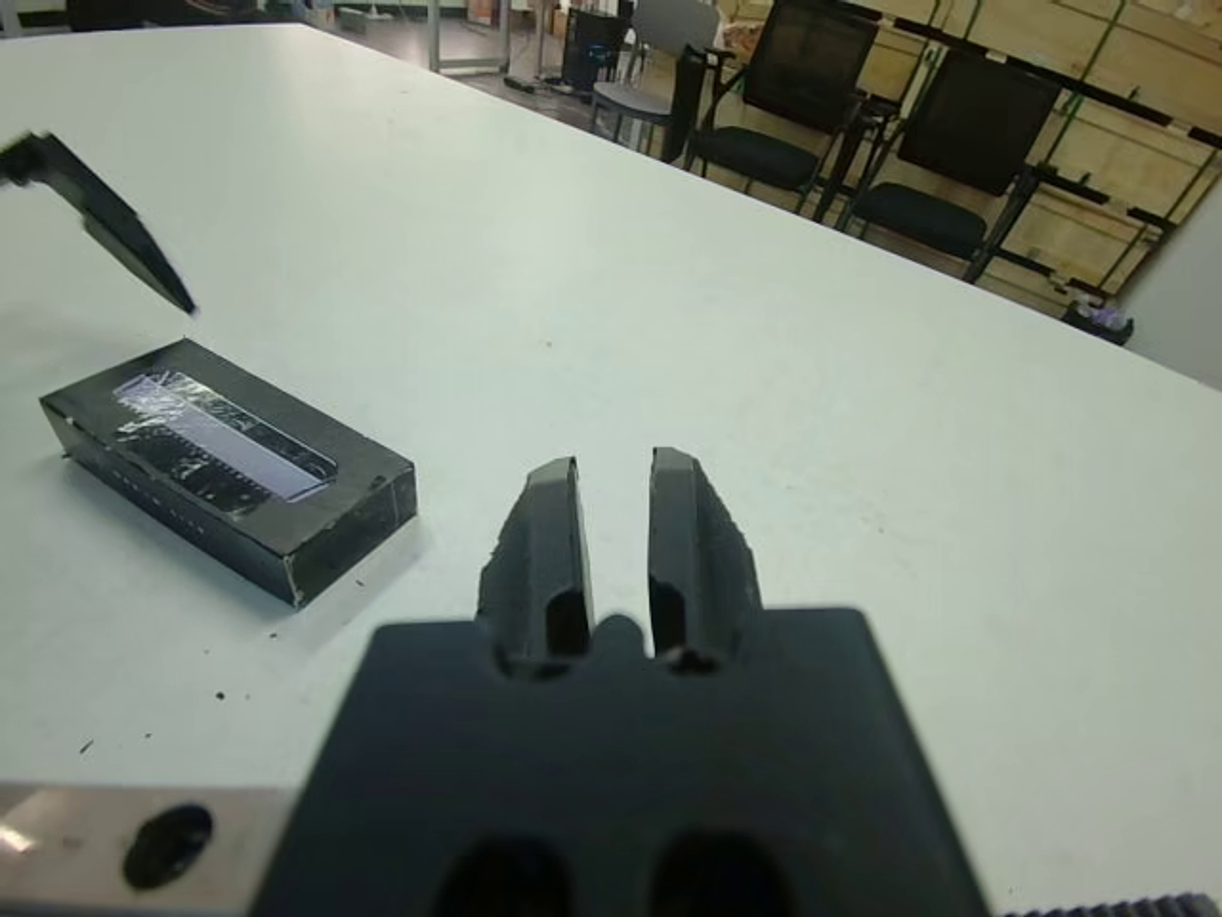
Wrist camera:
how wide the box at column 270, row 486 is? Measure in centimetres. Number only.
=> 6.1
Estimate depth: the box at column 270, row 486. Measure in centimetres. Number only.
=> 18.0
